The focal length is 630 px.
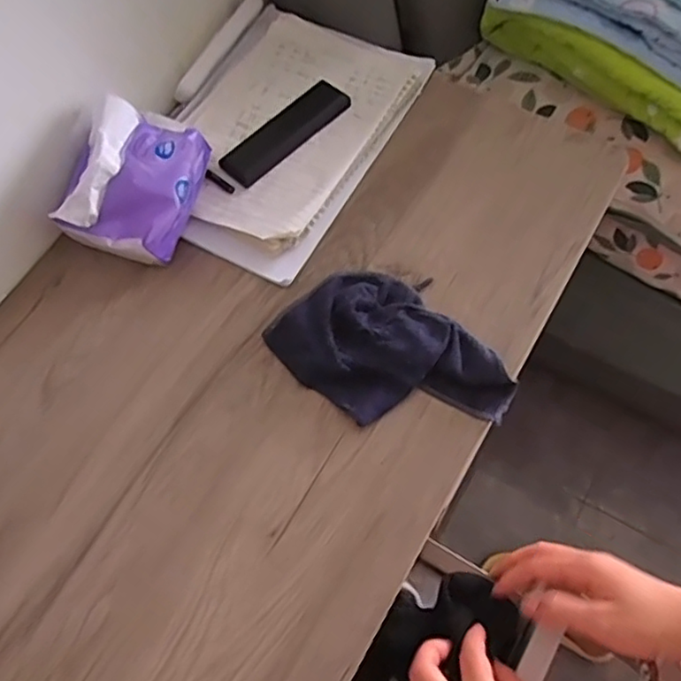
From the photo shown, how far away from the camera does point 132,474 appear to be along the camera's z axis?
494 millimetres

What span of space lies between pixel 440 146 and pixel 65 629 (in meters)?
0.514

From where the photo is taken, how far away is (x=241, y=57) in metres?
0.641

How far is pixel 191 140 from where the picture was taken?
1.791ft

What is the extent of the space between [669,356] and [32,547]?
78.0 centimetres

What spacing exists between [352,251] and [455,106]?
0.615ft

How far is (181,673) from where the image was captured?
42.9cm

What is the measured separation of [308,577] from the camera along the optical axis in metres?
0.454

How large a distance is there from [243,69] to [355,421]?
385 mm

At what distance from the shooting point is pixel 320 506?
1.557 feet

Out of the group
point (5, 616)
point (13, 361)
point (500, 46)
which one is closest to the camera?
point (5, 616)

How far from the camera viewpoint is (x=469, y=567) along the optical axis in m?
0.496

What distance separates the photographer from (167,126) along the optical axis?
550 millimetres

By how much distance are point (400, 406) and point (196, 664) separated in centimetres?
23.5

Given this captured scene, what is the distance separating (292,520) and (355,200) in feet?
0.955

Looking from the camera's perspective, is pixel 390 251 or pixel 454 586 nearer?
pixel 454 586

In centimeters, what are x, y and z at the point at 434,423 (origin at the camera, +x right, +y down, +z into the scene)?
(7.4, 6.5, 49.5)

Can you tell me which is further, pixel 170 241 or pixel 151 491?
pixel 170 241

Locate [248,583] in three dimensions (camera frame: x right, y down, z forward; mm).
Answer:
(-66, 176, 454)

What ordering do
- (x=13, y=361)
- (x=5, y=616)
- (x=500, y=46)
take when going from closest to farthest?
(x=5, y=616) < (x=13, y=361) < (x=500, y=46)

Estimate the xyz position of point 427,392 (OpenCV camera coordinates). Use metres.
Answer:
(0.070, 0.042, 0.504)

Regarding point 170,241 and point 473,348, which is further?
point 170,241

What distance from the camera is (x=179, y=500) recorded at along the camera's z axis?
481 mm
